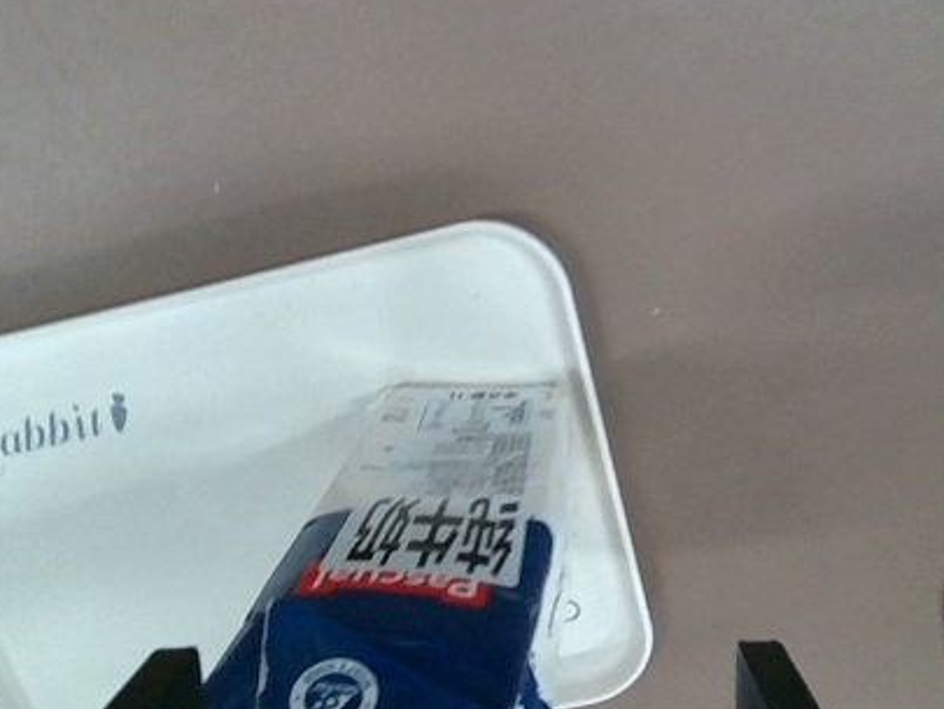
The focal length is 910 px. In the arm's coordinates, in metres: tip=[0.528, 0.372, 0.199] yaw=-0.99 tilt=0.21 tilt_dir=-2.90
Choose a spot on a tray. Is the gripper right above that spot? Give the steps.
Tray: at (129, 397)
Where the gripper would land: (471, 658)
Error right in the image: about -0.162 m
Error up in the image: about -0.029 m, ignoring height (the point only appears above the landing spot because of the viewpoint)
Image right, in the arm's axes = (cos(yaw), sin(yaw)) = (cos(-0.99), sin(-0.99)) = (0.549, -0.836)
Image up, in the arm's axes = (-sin(yaw), cos(yaw)) = (0.836, 0.549)
Move = error right * image right + error up * image up = -0.162 * (0.549, -0.836) + (-0.029) * (0.836, 0.549) = (-0.113, 0.120) m
Goal = tip + move = (0.528, 0.372) + (-0.113, 0.120) = (0.415, 0.492) m
Distance to move = sqrt((-0.113)^2 + 0.120^2) = 0.165 m
Lined up (within 0.02 m)? 0.165 >= 0.02, so no
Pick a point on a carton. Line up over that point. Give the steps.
Carton: at (399, 703)
Where the gripper would land: (471, 658)
Error right in the image: about -0.010 m
Error up in the image: about 0.003 m
Image right, in the arm's axes = (cos(yaw), sin(yaw)) = (cos(-0.99), sin(-0.99)) = (0.549, -0.836)
Image up, in the arm's axes = (-sin(yaw), cos(yaw)) = (0.836, 0.549)
Move = error right * image right + error up * image up = -0.010 * (0.549, -0.836) + 0.003 * (0.836, 0.549) = (-0.003, 0.010) m
Goal = tip + move = (0.528, 0.372) + (-0.003, 0.010) = (0.525, 0.382) m
Distance to move = sqrt((-0.003)^2 + 0.010^2) = 0.010 m
Lined up before moving (within 0.02 m)? 0.010 < 0.02, so yes
